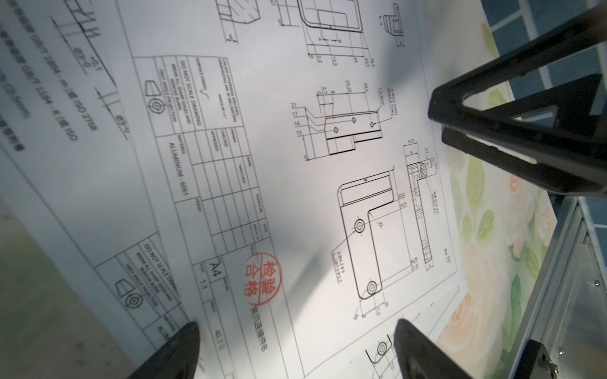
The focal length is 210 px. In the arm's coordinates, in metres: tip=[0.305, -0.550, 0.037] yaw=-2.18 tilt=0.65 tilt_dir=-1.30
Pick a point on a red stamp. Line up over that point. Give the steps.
Red stamp: pixel (262, 266)
Where the gripper would land: (277, 309)
Gap right in the picture ≈ -0.008 m
Gap up in the picture ≈ 0.022 m
Picture right, in the arm's axes = (cos(yaw), sin(yaw)) = (cos(-2.18), sin(-2.18)) = (-0.572, -0.820)
Picture up, in the arm's axes = (-sin(yaw), cos(yaw)) = (0.820, -0.572)
Move = gap right × picture right + gap up × picture up = -0.008 × (-0.572, -0.820) + 0.022 × (0.820, -0.572) = (0.023, -0.006) m
New position = tip + move = (0.305, -0.550) + (0.023, -0.006) = (0.328, -0.556) m
Distance to move = √(0.023² + (-0.006)²) = 0.024 m
Already lined up (within 0.02 m)? 0.024 ≥ 0.02, so no
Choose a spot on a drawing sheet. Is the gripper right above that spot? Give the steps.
Drawing sheet: pixel (289, 150)
Where the gripper would land: (277, 309)
Gap right in the picture ≈ 0.006 m
Gap up in the picture ≈ 0.079 m
Picture right, in the arm's axes = (cos(yaw), sin(yaw)) = (cos(-2.18), sin(-2.18)) = (-0.572, -0.820)
Picture up, in the arm's axes = (-sin(yaw), cos(yaw)) = (0.820, -0.572)
Move = gap right × picture right + gap up × picture up = 0.006 × (-0.572, -0.820) + 0.079 × (0.820, -0.572) = (0.061, -0.050) m
New position = tip + move = (0.305, -0.550) + (0.061, -0.050) = (0.366, -0.600) m
Distance to move = √(0.061² + (-0.050)²) = 0.079 m
Lined up (within 0.02 m)? 0.079 ≥ 0.02, so no
